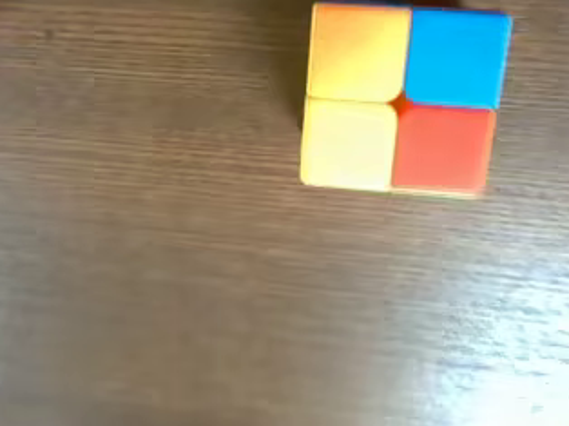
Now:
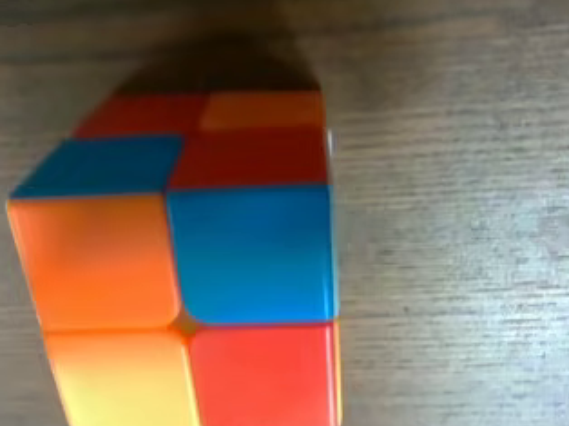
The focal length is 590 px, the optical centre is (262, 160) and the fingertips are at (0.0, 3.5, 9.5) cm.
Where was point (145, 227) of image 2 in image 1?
[395, 31]
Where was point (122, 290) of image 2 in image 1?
[369, 73]
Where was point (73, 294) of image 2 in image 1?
[337, 72]
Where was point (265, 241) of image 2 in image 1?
[465, 48]
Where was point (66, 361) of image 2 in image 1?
[319, 121]
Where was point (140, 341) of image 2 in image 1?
[370, 112]
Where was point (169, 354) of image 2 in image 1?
[385, 123]
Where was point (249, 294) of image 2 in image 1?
[447, 84]
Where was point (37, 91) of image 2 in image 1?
out of view
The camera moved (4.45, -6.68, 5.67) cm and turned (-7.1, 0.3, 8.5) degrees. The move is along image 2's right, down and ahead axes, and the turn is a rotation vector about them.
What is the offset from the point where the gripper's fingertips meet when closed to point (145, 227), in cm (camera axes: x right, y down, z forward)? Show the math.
Same point in image 1: (395, 31)
Lens distortion: small
Corrected for the turn = (395, 31) rotated by (7.1, -0.3, -8.5) degrees = (370, -67)
Shift in y = -67 − 227 = -294 px
Pixels from centre = -67 − 160 = -227 px
Depth = (focal length × move down − pixels from centre × move ahead) ÷ shift = (590 × (-6.68) − (-227) × 5.67) ÷ (-294) = (-3941.2 − (-1287.09)) ÷ (-294) = -2654.11 ÷ (-294) = 9.0 cm
Right of the camera = (x − centre x) × depth ÷ focal length = (145 − 262) × 9.0 ÷ 590 = -1.8 cm
Down from the camera = (y − centre y) × depth ÷ focal length = (227 − 160) × 9.0 ÷ 590 = 1.0 cm
Offset = (right, down, depth) − fingertips = (-1.8, 1.0, 9.0) − (0.0, 3.5, 9.5) = (-1.8, -2.5, -0.5) cm
Between the fingers? no
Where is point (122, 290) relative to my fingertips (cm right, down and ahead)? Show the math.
Same point in image 1: (369, 73)
Lens distortion: small
Corrected for the turn = (369, 73) rotated by (7.1, -0.3, -8.5) degrees = (349, -18)
Shift in y = -18 − 290 = -308 px
Pixels from centre = -18 − 160 = -178 px
Depth = (focal length × move down − pixels from centre × move ahead) ÷ shift = (590 × (-6.68) − (-178) × 5.67) ÷ (-308) = (-3941.2 − (-1009.26)) ÷ (-308) = -2931.94 ÷ (-308) = 9.5 cm
Right of the camera = (x − centre x) × depth ÷ focal length = (122 − 262) × 9.5 ÷ 590 = -2.3 cm
Down from the camera = (y − centre y) × depth ÷ focal length = (290 − 160) × 9.5 ÷ 590 = 2.1 cm
Offset = (right, down, depth) − fingertips = (-2.3, 2.1, 9.5) − (0.0, 3.5, 9.5) = (-2.3, -1.4, 0.0) cm
Between the fingers? maybe
